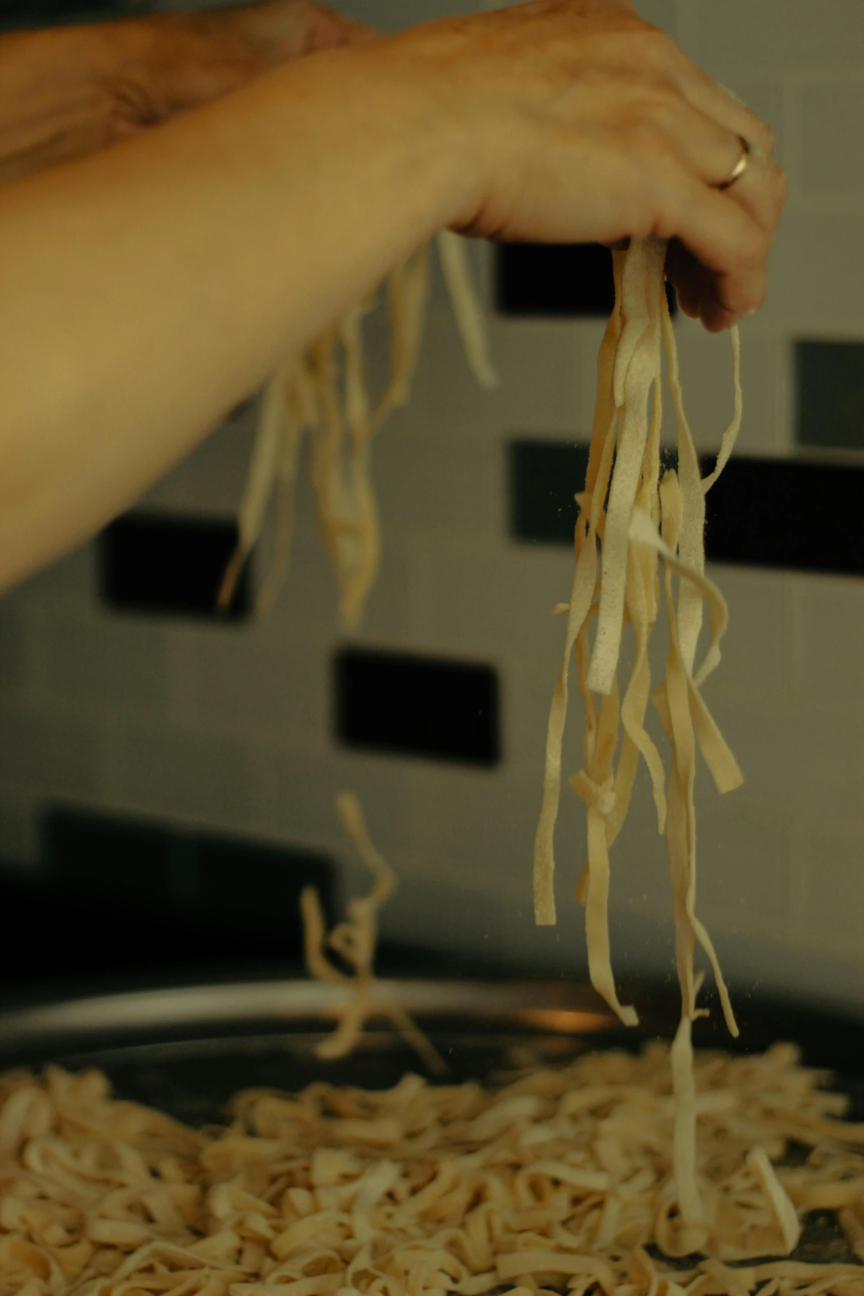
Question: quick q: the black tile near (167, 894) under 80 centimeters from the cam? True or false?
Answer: false

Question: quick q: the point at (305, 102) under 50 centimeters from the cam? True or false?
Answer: false

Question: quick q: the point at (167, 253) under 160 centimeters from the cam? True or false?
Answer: true

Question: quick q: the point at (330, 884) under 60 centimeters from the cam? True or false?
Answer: false

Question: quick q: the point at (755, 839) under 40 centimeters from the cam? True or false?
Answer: false

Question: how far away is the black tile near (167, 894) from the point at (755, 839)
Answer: roughly 777 millimeters

